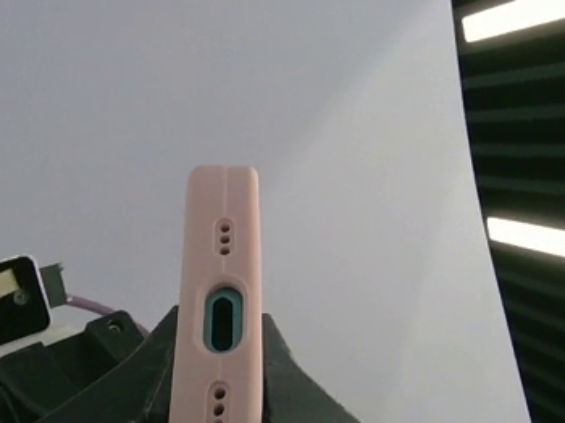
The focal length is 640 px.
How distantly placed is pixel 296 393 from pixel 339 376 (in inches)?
35.22

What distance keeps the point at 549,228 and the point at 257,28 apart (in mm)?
2230

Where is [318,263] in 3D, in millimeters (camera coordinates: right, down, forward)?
(52, 78, 932)

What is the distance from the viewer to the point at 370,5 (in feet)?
3.042

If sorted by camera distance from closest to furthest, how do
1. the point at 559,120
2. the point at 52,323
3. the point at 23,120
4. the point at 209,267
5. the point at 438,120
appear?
the point at 209,267 → the point at 52,323 → the point at 23,120 → the point at 438,120 → the point at 559,120

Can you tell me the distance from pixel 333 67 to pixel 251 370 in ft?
2.814

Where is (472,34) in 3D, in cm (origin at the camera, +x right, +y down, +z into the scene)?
(82.2, -76.6, 286.0)

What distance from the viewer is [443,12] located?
3.183ft

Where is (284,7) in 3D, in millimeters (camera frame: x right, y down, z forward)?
(2, -277, 883)

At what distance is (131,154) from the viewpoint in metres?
0.821

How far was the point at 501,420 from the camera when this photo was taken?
104.7cm

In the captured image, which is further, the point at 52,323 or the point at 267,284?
the point at 267,284

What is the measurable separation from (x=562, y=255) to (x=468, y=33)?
3.423ft

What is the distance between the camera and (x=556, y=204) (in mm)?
2739

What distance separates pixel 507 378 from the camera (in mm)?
1049

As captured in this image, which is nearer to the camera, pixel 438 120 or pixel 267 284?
pixel 267 284

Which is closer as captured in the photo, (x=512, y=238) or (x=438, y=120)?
(x=438, y=120)

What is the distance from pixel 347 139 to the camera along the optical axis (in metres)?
0.933

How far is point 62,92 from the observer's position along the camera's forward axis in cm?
78.5

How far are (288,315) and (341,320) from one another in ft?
0.282

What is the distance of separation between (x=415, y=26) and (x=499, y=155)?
218.3 cm

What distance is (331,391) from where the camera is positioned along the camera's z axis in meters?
0.952

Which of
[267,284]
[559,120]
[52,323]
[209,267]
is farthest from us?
[559,120]
